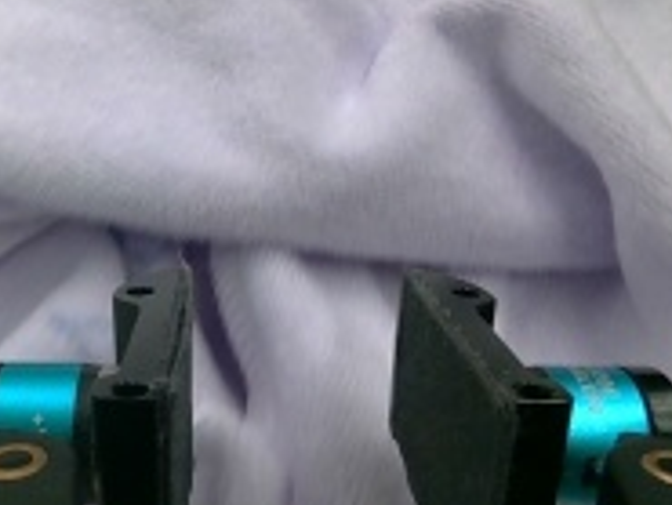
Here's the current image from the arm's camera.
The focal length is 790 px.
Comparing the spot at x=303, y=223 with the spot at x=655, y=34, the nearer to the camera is the spot at x=303, y=223.
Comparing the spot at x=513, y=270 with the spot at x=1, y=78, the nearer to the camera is the spot at x=1, y=78.
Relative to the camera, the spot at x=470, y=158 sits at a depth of 15.2 cm.
